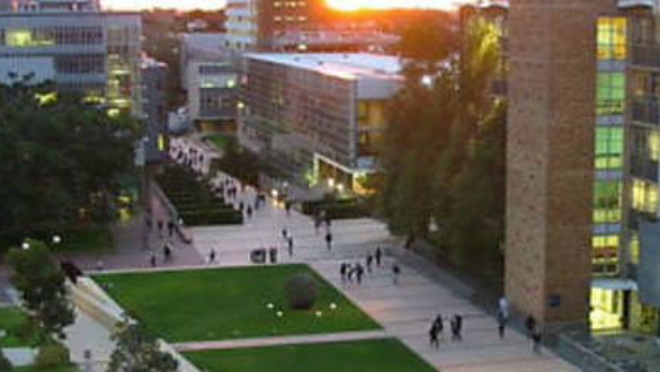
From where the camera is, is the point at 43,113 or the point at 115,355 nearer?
the point at 115,355

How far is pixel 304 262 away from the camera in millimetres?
61890

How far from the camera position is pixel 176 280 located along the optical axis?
189ft

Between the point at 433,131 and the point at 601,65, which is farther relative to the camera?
the point at 433,131

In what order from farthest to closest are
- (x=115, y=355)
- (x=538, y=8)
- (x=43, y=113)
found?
(x=43, y=113) > (x=538, y=8) > (x=115, y=355)

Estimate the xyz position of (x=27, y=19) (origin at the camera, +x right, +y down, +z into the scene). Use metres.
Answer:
(-21.42, -11.78, 79.80)

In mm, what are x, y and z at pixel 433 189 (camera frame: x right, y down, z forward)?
(5231, 157, 56522)

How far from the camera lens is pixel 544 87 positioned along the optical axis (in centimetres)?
4584

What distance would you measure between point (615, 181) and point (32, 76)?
4195 centimetres

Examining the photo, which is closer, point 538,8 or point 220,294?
point 538,8

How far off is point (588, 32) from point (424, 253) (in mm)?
20875

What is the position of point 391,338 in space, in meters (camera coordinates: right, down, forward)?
(2.57, 6.36, 47.12)

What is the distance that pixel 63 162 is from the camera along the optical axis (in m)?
62.5

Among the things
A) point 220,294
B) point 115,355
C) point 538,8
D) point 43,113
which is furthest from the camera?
point 43,113

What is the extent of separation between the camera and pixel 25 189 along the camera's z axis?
2425 inches

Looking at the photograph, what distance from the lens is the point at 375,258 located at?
6271 centimetres

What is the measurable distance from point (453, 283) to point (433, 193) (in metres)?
4.63

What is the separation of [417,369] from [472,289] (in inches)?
495

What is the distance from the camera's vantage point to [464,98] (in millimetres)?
57252

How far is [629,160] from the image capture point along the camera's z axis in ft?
152

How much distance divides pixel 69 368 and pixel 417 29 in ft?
109

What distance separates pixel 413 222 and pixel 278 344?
1502 centimetres

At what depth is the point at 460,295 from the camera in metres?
54.8
